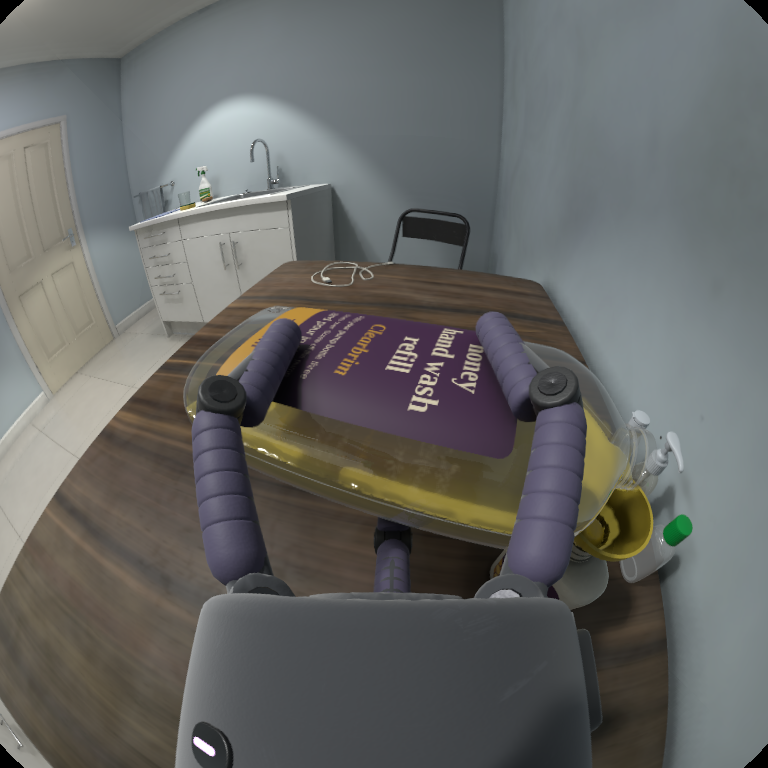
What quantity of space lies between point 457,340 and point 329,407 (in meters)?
0.058

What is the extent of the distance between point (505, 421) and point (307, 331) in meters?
0.089

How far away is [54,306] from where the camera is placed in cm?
140.6

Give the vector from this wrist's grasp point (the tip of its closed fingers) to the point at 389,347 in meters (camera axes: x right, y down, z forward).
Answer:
(0.000, -0.014, -0.010)

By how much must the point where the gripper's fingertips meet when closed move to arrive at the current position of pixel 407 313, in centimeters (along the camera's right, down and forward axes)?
(4.2, -13.5, 46.6)

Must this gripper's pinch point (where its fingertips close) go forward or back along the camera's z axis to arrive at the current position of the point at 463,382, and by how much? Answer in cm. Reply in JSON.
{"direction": "back", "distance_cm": 2.8}

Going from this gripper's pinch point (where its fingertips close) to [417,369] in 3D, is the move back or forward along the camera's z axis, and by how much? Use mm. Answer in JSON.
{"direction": "back", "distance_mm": 22}

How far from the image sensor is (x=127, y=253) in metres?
2.028

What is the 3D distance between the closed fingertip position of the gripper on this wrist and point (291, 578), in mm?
212

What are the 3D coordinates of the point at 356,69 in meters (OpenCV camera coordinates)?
(-0.161, -1.837, 1.198)

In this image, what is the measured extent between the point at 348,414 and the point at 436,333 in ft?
0.178

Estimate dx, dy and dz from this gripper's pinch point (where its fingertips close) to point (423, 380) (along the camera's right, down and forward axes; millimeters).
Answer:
(10, -2, -26)

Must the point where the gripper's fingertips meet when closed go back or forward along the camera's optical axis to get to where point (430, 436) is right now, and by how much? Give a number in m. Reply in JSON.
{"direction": "back", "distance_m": 0.041}

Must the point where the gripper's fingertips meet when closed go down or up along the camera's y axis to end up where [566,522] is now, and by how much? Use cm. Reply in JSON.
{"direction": "down", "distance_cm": 2.7}

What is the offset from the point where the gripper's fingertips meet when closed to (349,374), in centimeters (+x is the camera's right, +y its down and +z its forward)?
(-1.4, -0.4, -2.2)

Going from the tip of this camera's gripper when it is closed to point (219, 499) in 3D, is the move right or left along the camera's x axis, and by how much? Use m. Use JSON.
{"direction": "left", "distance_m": 0.037}

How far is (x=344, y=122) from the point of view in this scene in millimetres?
1440

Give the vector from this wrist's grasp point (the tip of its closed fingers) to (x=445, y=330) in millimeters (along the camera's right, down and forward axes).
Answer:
(24, -23, 2)

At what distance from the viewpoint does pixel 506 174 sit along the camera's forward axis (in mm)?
1277

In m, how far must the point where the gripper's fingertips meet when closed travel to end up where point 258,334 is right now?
0.063
